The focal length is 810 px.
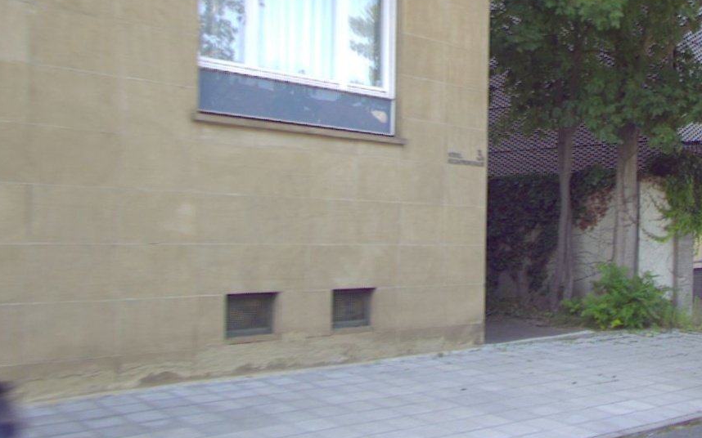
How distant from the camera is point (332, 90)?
8564 mm

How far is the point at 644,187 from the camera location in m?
12.1

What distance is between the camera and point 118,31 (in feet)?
23.2

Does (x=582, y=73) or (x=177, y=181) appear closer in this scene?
(x=177, y=181)

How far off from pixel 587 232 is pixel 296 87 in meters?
6.45

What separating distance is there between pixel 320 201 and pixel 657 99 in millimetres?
4970

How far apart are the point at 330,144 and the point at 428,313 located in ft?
7.36

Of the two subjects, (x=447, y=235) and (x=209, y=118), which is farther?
(x=447, y=235)

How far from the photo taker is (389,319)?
8.83m

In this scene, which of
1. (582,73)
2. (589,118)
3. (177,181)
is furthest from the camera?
(582,73)

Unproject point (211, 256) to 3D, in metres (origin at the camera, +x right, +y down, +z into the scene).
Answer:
(-1.25, 0.33, 7.60)

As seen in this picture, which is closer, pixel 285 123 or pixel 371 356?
pixel 285 123

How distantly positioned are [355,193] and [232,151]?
147 centimetres

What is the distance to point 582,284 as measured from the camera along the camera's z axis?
12894mm

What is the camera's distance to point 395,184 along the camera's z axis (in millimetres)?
8894

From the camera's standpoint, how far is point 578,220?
1292cm

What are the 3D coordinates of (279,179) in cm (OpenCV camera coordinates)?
(-67, -37, 800)

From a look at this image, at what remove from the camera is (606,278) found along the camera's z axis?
38.0 feet

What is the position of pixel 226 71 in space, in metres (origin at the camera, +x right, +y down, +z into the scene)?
(-1.15, -1.33, 7.82)

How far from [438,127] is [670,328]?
4862mm

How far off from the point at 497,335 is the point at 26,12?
21.9ft

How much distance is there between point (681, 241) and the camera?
12632 millimetres

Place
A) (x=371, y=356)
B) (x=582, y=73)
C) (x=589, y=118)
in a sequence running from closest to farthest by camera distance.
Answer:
(x=371, y=356) < (x=589, y=118) < (x=582, y=73)
